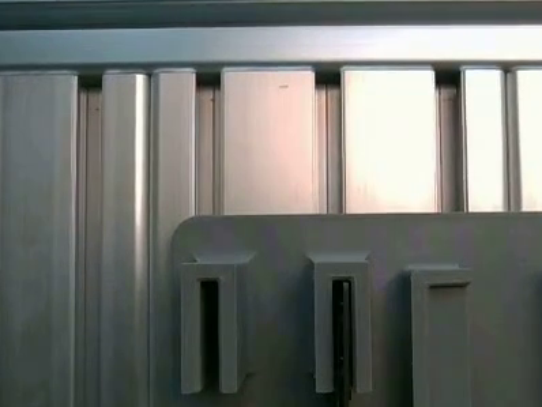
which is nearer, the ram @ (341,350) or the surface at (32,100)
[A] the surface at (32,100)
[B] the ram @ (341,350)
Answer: B
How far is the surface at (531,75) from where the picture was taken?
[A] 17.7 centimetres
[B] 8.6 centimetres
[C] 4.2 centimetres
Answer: A
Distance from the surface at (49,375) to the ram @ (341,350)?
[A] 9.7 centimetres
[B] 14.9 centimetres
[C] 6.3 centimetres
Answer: A
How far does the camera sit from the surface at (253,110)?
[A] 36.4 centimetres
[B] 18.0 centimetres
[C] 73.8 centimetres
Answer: B
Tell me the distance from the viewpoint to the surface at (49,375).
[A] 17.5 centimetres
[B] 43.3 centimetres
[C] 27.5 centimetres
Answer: A
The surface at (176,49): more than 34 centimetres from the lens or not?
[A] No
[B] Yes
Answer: A
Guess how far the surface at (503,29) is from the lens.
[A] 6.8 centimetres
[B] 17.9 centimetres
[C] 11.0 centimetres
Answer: B
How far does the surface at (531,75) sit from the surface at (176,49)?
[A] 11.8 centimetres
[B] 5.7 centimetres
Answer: A
